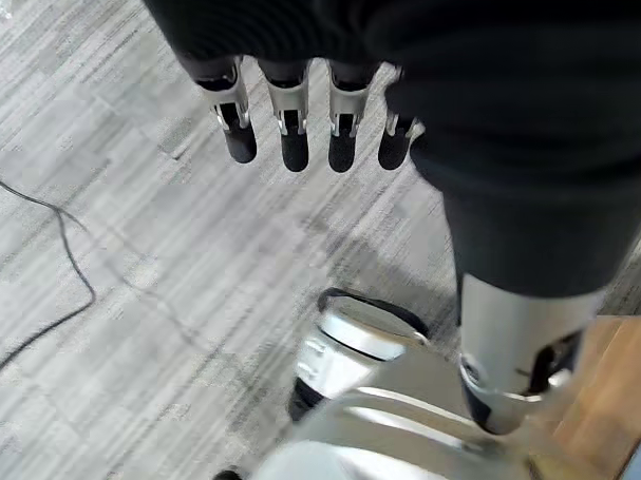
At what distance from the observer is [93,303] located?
58.9cm

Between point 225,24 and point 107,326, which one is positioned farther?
point 107,326

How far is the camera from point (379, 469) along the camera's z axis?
0.14m

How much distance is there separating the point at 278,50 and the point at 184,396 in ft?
1.96

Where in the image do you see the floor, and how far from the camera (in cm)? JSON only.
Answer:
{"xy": [115, 277], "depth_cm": 59.5}

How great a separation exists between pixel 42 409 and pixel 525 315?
0.76 m

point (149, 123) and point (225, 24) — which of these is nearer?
point (225, 24)

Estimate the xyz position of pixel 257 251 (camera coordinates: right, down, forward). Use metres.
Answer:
(-0.112, 0.021, 0.578)

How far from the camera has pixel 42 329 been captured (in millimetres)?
586

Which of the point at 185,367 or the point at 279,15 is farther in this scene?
the point at 185,367

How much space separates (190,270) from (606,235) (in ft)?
1.98

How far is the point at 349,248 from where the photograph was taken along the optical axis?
0.56 meters

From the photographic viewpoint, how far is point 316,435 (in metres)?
0.16

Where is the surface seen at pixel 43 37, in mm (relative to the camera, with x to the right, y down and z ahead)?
(-612, -449, 738)

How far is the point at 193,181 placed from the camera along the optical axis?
0.62 metres

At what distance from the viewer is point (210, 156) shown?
2.066ft

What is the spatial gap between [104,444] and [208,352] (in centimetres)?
22.0

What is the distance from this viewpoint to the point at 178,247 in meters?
0.60
